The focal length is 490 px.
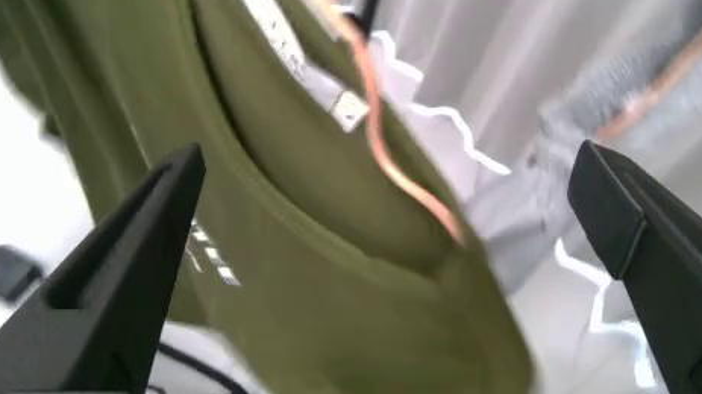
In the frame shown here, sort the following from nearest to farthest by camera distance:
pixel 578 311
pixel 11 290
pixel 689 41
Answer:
1. pixel 689 41
2. pixel 11 290
3. pixel 578 311

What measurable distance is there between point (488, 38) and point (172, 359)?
1.119 m

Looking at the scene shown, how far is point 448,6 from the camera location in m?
1.284

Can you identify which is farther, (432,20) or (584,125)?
(432,20)

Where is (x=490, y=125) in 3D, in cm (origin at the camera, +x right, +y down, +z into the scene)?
(41.4, -21.4, 145.6)

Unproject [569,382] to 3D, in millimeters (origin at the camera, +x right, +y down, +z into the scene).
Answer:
(550, 468, 1260)

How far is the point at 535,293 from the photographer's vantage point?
4.492ft

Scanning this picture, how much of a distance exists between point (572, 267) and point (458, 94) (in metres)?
0.612

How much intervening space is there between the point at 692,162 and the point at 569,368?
600 millimetres

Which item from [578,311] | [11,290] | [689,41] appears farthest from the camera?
[578,311]

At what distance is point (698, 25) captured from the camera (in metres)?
0.375

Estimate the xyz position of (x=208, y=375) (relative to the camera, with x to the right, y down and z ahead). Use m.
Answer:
(-0.315, 0.393, 1.107)

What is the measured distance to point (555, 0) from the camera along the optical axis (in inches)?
42.35

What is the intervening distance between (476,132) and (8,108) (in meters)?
1.358

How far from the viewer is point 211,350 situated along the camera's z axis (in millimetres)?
1130

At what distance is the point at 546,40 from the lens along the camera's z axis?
3.765 ft

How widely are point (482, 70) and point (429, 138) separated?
0.275 m

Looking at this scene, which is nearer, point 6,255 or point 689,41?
point 689,41

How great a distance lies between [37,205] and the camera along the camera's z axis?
1.231m

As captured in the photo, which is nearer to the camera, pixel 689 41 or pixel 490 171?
pixel 689 41

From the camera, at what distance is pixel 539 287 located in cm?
138.0

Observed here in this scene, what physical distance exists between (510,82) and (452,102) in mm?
269

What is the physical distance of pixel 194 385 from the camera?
1.090 meters
